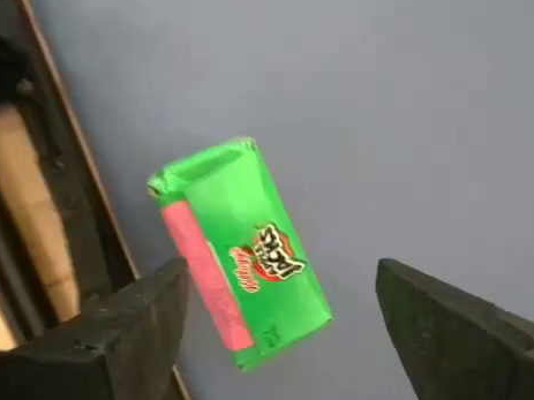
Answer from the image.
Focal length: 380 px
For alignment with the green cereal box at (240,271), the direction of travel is left.
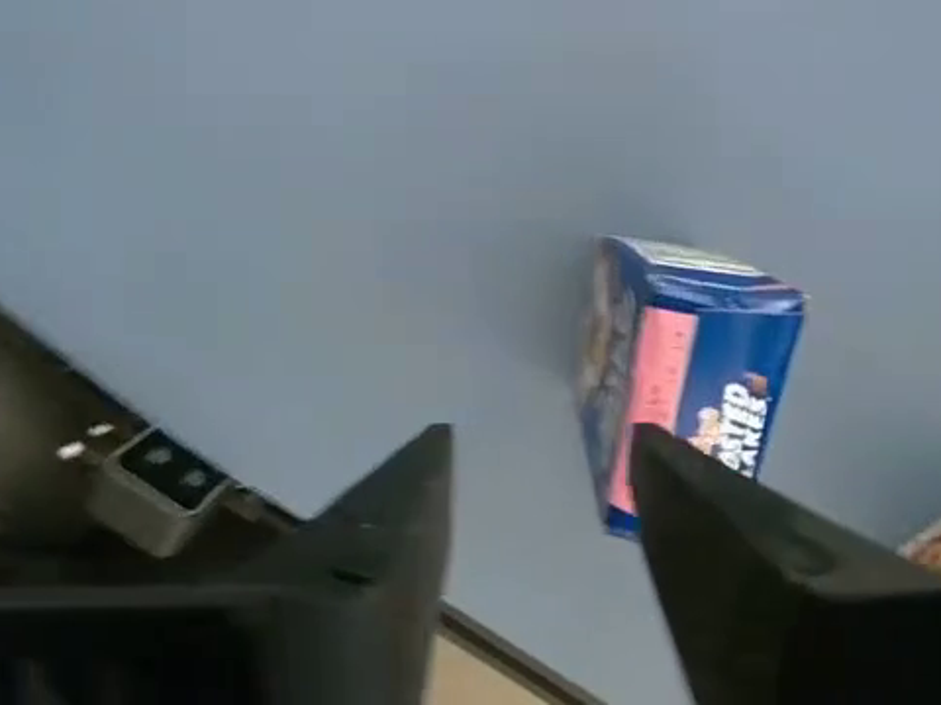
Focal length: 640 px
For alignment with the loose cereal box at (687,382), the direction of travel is right.
